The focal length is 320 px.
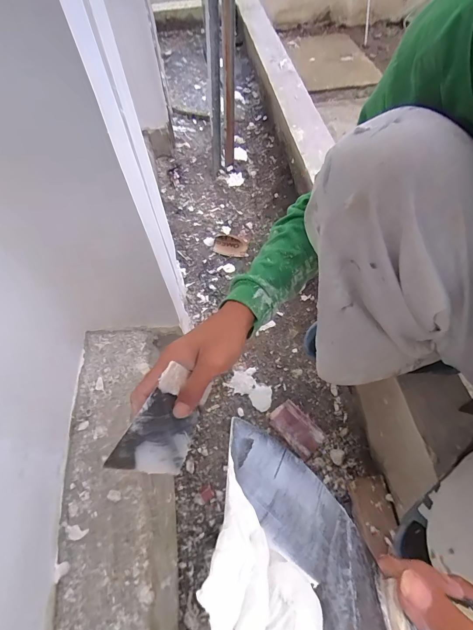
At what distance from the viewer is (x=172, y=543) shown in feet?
1.976

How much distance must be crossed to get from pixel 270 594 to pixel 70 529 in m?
0.525

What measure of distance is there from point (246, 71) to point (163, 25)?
1.961ft

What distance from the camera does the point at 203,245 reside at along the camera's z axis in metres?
1.035

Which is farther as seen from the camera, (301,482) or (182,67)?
(182,67)

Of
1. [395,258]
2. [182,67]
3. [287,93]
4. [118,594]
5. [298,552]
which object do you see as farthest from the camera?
[182,67]

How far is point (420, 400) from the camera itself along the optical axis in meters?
0.561

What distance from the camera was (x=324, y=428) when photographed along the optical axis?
785 millimetres

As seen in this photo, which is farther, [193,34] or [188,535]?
[193,34]

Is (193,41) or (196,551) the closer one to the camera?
(196,551)

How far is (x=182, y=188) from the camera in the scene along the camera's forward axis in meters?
1.132

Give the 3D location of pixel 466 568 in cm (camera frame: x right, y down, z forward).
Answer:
(19.9, 22.0, 28.2)

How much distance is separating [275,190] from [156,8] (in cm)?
121.1

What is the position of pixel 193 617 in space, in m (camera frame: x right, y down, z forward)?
(-0.078, 0.548, 0.587)

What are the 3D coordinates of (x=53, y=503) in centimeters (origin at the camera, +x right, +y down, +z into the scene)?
(-27.6, 28.5, 49.0)

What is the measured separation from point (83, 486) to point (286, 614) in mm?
533

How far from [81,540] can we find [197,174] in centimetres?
107.7

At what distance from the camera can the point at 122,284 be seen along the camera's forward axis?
0.566 metres

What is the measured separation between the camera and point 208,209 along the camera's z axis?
1.106 meters

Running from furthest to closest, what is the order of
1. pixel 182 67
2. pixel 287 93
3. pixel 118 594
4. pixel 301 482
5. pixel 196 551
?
pixel 182 67 → pixel 287 93 → pixel 196 551 → pixel 118 594 → pixel 301 482

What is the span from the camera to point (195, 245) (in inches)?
40.72

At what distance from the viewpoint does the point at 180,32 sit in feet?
5.470

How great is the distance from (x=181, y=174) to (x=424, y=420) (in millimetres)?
1045
